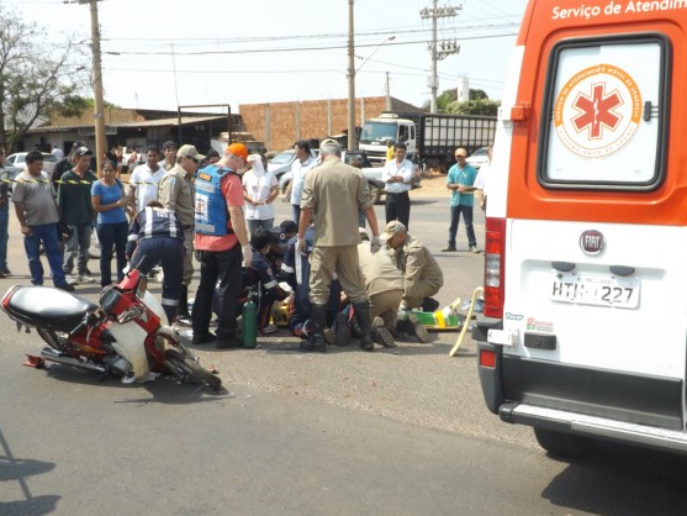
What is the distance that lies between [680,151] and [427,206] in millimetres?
21002

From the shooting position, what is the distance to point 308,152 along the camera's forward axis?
11.3m

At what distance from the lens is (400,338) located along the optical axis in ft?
26.7

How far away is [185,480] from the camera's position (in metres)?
4.73

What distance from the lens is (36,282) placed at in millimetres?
10329

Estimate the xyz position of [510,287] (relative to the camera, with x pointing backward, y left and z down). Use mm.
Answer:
(-4307, -878, 153)

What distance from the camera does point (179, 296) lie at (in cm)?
814

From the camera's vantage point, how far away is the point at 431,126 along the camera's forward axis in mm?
38162

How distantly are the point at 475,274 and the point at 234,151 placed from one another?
205 inches

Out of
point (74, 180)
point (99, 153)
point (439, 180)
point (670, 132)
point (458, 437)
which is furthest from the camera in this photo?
point (439, 180)

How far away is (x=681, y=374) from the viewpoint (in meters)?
3.82

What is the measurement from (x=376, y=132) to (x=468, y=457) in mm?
33557

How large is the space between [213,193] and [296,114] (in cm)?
5409

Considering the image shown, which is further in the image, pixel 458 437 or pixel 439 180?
pixel 439 180

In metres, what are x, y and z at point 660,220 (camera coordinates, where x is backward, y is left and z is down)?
(-3.81, -1.48, -0.18)

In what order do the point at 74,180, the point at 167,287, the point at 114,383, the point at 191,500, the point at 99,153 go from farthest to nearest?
1. the point at 99,153
2. the point at 74,180
3. the point at 167,287
4. the point at 114,383
5. the point at 191,500

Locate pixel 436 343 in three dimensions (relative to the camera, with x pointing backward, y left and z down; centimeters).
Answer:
(-794, -90, 83)

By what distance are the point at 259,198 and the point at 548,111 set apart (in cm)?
760

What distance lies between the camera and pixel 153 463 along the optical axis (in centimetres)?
500

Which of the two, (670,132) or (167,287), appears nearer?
(670,132)

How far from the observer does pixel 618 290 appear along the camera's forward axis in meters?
3.96

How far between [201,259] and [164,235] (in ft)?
1.34

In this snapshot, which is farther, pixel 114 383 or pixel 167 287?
pixel 167 287
